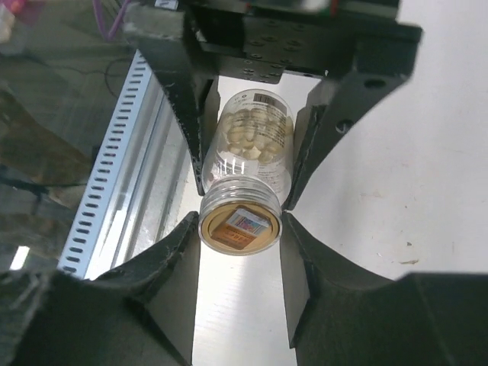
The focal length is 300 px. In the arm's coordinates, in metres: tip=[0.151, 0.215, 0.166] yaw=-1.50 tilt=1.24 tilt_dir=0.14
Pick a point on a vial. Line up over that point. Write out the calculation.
Vial: pixel (248, 164)
Where the gripper would land: (242, 220)
Gap right in the image ≈ 0.005 m
Gap up in the image ≈ 0.026 m
Image right, in the arm's axes = (cos(yaw), sin(yaw)) = (cos(-1.50), sin(-1.50)) = (0.071, -0.997)
Image up, in the arm's axes = (-sin(yaw), cos(yaw)) = (0.997, 0.071)
Move = gap right * image right + gap up * image up = 0.005 * (0.071, -0.997) + 0.026 * (0.997, 0.071) = (0.026, -0.003) m
Target = tip + move = (0.151, 0.215) + (0.026, -0.003) = (0.177, 0.212) m
Distance to move = sqrt(0.026^2 + (-0.003)^2) = 0.026 m
Lined up before the move (within 0.02 m)? 0.026 >= 0.02, so no
